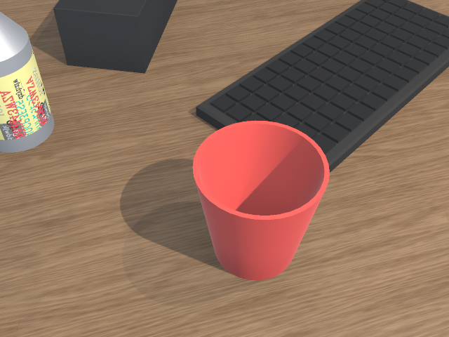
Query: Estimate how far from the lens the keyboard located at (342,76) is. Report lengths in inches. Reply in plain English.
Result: In camera coordinates, the keyboard located at (342,76) has a depth of 19.6 inches.
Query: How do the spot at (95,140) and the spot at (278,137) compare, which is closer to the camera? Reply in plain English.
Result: Between the spot at (95,140) and the spot at (278,137), the one that comes first in depth is the spot at (278,137).
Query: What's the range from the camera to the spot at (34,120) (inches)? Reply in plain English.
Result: From where the picture was taken, the spot at (34,120) is about 17.2 inches away.
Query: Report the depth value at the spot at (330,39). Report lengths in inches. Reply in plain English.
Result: In camera coordinates, the spot at (330,39) has a depth of 21.3 inches.
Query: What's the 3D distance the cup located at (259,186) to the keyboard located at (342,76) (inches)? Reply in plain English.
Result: A straight line from the cup located at (259,186) to the keyboard located at (342,76) would be 6.9 inches long.
